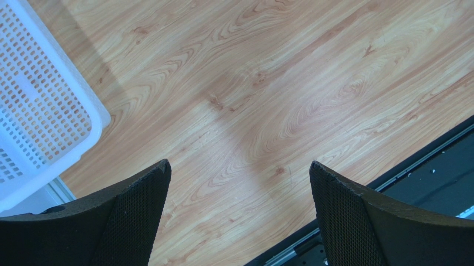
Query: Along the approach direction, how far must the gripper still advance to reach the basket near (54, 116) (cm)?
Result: ~21.9 cm.
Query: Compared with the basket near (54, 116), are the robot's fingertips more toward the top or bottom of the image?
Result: Bottom.
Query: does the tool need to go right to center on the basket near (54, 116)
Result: No.
